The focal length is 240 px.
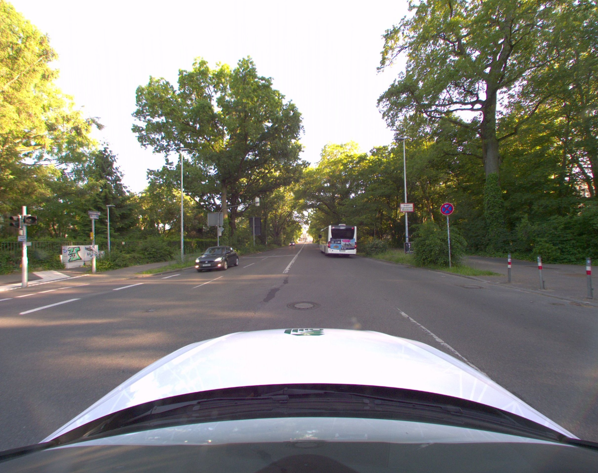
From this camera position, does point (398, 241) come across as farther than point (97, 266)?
Yes

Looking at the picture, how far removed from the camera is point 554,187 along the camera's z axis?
14.5 m

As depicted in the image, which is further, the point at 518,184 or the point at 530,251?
the point at 518,184

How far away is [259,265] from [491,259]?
1473 centimetres

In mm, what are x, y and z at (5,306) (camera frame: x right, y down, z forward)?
(-8160, 1929, 6706)

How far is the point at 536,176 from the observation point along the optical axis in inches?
578

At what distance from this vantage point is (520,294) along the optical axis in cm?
641

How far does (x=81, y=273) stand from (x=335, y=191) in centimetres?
3170

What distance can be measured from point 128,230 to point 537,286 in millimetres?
29990

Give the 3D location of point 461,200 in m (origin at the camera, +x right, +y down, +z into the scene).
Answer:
(12.92, -2.79, 18.95)

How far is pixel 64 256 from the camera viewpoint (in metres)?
15.7

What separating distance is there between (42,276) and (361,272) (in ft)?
56.2

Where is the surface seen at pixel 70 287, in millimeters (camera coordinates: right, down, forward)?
(-9611, 2100, 10136)

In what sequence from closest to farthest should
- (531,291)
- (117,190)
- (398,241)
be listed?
(531,291) → (117,190) → (398,241)

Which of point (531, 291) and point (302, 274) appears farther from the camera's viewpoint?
point (302, 274)

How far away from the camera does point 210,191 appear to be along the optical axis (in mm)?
29392

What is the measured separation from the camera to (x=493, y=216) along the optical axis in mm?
16701

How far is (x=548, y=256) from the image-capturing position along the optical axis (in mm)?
12467

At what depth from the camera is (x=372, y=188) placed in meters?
28.4

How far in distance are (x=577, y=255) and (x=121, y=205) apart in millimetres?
34128

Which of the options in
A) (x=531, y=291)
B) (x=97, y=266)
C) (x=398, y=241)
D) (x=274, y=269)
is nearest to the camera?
(x=531, y=291)

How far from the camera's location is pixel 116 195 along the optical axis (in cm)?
2393

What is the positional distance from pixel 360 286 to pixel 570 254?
12.5 m
